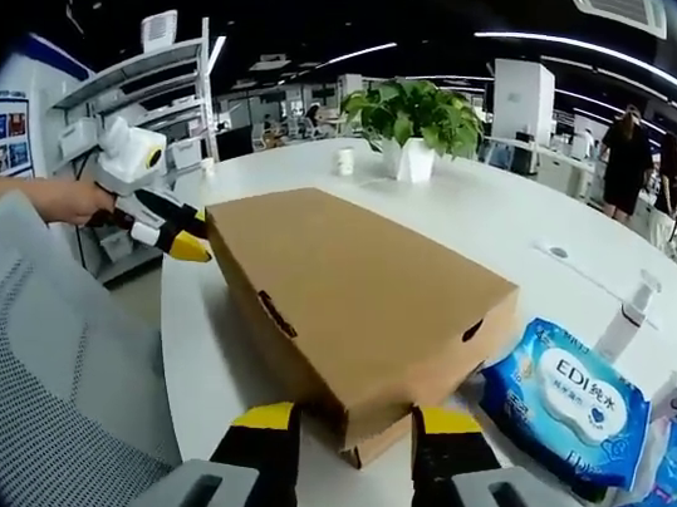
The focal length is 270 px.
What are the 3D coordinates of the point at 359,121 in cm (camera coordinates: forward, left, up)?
(66.8, -5.3, 36.8)

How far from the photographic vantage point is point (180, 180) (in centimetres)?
116.1

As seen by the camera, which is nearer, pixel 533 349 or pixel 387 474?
pixel 387 474

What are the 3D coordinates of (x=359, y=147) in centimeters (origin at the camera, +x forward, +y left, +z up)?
(131.1, -10.5, 55.8)

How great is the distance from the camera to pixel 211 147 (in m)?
1.816

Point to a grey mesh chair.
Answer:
[32,385]

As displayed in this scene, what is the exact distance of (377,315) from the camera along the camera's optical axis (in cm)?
13.3

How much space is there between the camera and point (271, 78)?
5533 millimetres

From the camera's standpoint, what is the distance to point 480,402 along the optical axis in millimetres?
167

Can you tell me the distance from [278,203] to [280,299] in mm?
172

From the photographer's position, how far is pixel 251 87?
5510mm

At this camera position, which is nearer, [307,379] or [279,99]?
[307,379]

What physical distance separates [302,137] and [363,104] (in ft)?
16.453

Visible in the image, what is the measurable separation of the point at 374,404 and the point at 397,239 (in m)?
0.142

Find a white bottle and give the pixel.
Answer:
(628, 323)

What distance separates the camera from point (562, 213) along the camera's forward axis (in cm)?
53.5

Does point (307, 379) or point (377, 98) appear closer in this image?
point (307, 379)

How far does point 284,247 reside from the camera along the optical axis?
196 mm

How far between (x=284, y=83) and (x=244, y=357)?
721.1cm
